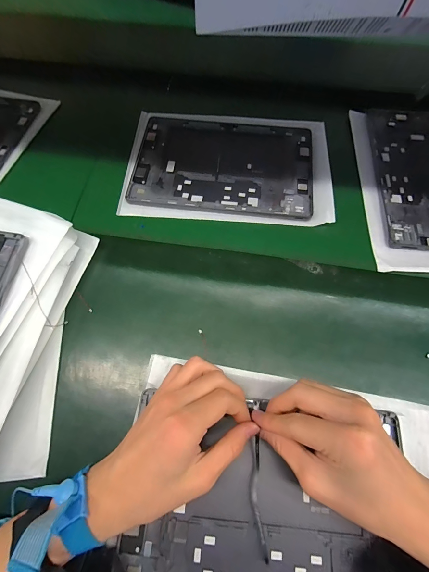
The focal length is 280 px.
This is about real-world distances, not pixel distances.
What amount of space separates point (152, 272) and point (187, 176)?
0.533 feet

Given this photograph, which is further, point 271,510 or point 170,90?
point 170,90

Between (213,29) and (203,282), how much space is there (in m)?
0.33

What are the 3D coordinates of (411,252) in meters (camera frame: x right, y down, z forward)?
(0.249, -0.043, 0.348)

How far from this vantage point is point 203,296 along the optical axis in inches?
12.68

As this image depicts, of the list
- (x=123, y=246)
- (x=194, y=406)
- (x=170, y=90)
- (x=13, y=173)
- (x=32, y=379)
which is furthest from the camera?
(x=170, y=90)

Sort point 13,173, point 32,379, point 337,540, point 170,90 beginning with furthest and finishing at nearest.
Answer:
point 170,90
point 13,173
point 32,379
point 337,540

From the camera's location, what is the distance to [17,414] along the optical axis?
280 mm

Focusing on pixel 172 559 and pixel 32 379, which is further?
pixel 32 379

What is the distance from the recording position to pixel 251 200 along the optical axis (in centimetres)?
38.2

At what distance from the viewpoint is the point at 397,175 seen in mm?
397

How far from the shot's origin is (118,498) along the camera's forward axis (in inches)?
7.93

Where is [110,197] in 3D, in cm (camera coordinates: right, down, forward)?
(-14.4, -12.2, 38.3)

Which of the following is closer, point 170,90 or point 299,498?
point 299,498

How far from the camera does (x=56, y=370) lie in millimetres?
296

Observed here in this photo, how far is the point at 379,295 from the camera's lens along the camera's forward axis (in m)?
0.32

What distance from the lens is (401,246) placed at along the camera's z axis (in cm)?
35.0

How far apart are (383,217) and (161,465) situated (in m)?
0.38

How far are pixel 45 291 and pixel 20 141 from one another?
11.50 inches

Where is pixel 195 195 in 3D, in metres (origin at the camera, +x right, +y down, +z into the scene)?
(-0.027, -0.127, 0.387)

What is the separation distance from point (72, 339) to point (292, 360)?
0.802ft

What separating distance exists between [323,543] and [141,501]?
17.0 centimetres

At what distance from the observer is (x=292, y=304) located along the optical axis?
318 millimetres
